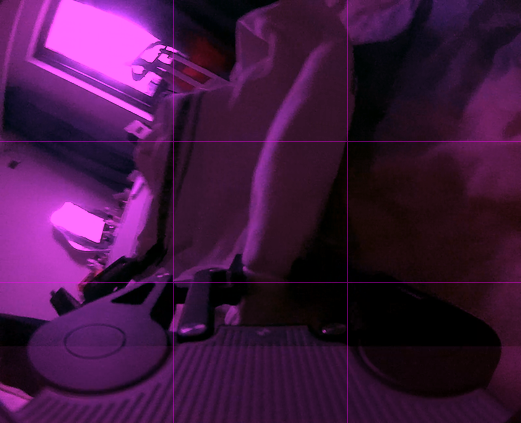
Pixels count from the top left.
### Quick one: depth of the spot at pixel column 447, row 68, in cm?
14.7

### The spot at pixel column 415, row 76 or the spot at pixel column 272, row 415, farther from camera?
spot at pixel column 415, row 76

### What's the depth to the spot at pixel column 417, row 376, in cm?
3.6

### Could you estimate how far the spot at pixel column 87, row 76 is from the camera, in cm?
143.4

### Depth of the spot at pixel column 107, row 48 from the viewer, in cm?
133.5

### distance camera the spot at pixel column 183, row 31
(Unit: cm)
122.7

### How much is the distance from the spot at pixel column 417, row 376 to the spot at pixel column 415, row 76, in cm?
24.7

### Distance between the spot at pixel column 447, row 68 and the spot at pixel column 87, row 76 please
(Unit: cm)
237.4

